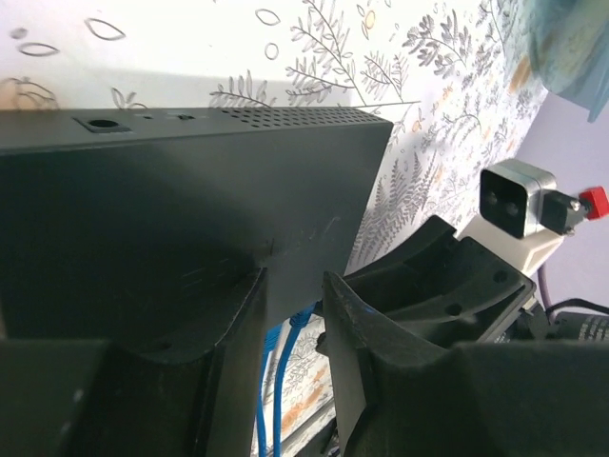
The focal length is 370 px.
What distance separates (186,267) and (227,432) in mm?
58

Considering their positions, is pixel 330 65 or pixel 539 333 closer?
pixel 330 65

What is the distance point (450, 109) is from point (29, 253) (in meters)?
0.300

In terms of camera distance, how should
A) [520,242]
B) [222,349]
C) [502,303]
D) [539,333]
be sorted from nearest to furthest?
1. [222,349]
2. [502,303]
3. [520,242]
4. [539,333]

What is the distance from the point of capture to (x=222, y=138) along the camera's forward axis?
4.08 inches

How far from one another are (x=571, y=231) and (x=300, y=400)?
0.868ft

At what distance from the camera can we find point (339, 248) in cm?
19.5

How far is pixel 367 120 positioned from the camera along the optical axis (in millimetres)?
164

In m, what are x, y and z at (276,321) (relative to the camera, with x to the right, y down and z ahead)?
(-0.010, 0.043, 0.181)

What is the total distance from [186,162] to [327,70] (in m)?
0.092

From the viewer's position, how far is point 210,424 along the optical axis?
6.0 centimetres

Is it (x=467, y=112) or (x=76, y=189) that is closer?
(x=76, y=189)

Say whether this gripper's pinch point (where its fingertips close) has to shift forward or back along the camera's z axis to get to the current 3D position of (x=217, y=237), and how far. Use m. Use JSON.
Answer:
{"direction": "back", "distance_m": 0.028}

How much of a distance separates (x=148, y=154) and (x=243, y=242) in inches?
2.03

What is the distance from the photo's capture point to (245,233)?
131 mm

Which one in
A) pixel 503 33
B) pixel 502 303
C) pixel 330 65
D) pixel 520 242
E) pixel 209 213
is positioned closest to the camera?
pixel 209 213

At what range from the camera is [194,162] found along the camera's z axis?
0.101m

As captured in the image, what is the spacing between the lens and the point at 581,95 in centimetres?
42.8

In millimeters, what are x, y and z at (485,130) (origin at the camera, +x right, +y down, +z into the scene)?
(207, -111, 405)

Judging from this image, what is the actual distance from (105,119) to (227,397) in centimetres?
7.2

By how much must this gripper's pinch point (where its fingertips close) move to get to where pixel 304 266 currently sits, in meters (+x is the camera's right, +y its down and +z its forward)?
(0.005, -0.002, 0.027)

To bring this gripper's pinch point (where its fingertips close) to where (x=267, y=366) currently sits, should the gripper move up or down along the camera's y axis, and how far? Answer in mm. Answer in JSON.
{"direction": "down", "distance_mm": 76}

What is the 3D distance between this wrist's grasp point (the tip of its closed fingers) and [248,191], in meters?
0.044

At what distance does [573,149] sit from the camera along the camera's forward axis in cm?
60.3

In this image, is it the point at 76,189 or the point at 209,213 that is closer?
the point at 76,189

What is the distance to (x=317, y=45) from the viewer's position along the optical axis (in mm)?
150

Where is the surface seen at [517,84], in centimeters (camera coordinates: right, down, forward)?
(24.7, -16.6, 41.5)
